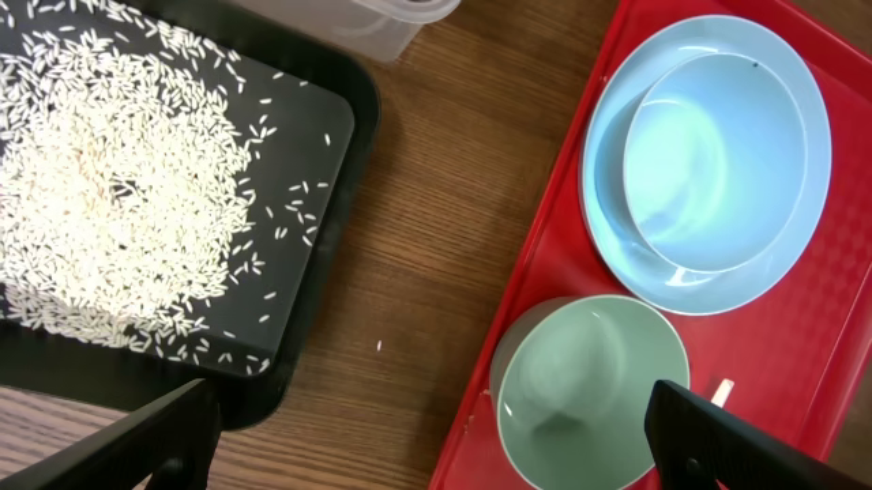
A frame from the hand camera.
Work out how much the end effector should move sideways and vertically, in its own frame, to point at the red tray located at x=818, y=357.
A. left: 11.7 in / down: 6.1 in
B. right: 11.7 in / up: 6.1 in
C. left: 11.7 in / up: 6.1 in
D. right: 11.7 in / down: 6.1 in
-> D
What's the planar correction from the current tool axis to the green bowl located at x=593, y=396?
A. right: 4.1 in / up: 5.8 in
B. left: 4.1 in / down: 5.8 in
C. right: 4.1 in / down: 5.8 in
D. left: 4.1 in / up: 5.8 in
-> C
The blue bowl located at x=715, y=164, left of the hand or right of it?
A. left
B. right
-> B
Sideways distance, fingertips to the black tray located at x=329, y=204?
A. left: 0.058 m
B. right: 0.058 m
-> A
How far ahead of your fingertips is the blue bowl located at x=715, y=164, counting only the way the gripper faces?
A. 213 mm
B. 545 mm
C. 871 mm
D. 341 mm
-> A
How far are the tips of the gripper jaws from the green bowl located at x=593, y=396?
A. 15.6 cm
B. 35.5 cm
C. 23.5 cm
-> C
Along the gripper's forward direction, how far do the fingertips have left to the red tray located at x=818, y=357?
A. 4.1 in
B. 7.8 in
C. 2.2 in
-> B
